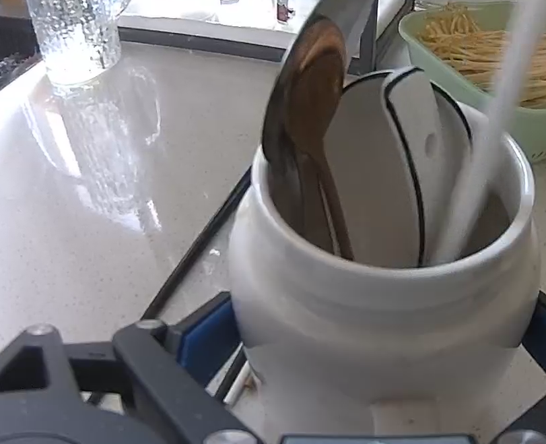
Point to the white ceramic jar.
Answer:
(384,276)

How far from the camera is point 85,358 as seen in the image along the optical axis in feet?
0.289

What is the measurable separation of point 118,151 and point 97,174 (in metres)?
0.027

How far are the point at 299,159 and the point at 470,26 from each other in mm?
279

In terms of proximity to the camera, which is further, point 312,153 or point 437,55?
point 437,55

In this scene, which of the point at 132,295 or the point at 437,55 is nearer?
the point at 132,295

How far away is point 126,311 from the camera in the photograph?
0.254m

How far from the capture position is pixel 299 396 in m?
0.106

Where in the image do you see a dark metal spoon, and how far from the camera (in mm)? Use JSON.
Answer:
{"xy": [314, 81], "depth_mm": 96}

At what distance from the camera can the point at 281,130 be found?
96 mm

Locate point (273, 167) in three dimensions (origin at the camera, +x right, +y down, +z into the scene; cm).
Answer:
(0.0, -1.1, 10.0)

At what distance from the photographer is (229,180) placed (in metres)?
0.316

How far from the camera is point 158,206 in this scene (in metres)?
0.306

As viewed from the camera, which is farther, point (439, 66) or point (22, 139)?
point (22, 139)

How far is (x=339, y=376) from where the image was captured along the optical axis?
94mm

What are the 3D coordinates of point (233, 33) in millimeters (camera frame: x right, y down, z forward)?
(-39, -162, 410)

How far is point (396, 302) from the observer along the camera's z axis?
0.084 metres

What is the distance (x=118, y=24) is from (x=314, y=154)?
1.400ft

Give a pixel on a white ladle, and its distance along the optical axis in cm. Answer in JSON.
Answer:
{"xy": [404, 148], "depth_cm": 10.7}

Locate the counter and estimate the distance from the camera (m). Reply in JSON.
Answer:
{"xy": [34, 202], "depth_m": 0.319}
